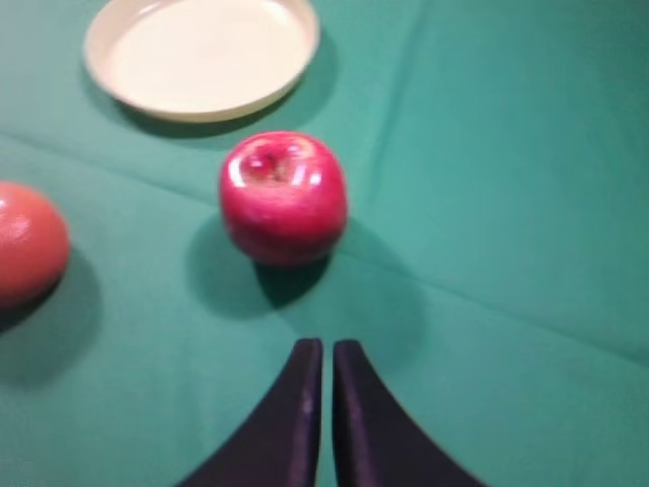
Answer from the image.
<question>where is the apple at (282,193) relative to the camera? answer as x, y, z in inches, using x right, y down, z forward.</question>
<answer>(-0.9, -0.9, 10.5)</answer>
